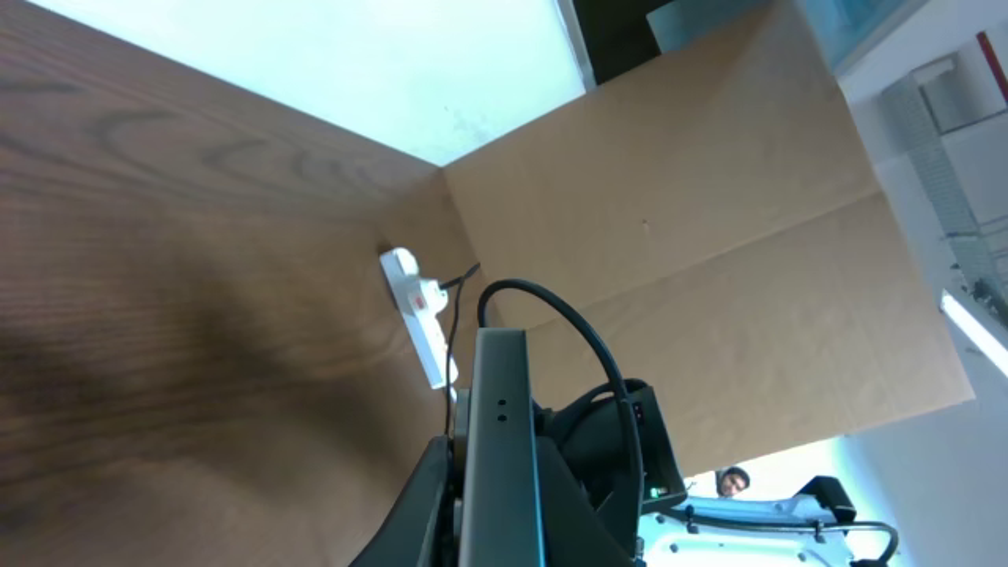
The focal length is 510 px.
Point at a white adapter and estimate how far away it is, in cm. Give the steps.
Pixel: (421, 298)
Endpoints: (401, 248), (446, 357)
Span in the image = √((446 − 401)² + (357 − 248)²) = 118 px
Actual span ≈ 17.2 cm
Distance from the camera = focal length × actual span ÷ span in the image = 510 × 17.2 ÷ 118 = 74.3 cm
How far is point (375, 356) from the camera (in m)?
0.63
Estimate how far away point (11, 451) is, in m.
0.27
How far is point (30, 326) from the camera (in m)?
0.30
